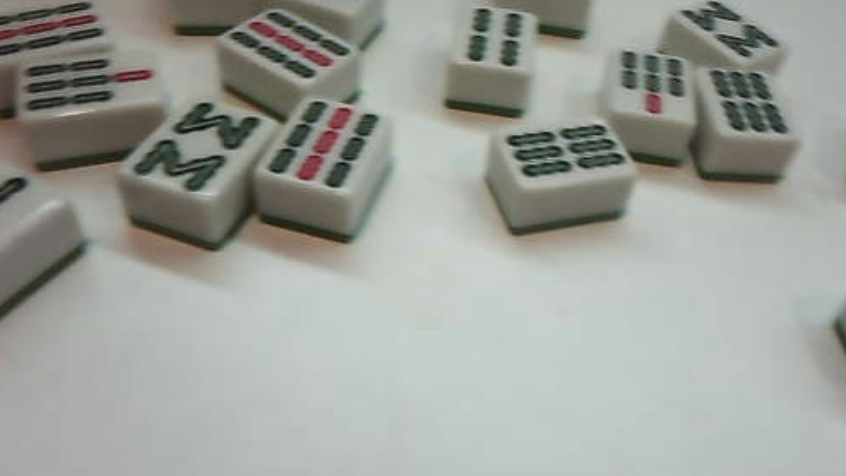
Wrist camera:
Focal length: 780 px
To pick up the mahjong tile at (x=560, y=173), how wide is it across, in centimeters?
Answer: 4.9
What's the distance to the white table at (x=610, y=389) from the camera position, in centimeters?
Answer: 22.5
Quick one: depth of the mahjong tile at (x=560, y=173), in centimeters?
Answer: 25.5
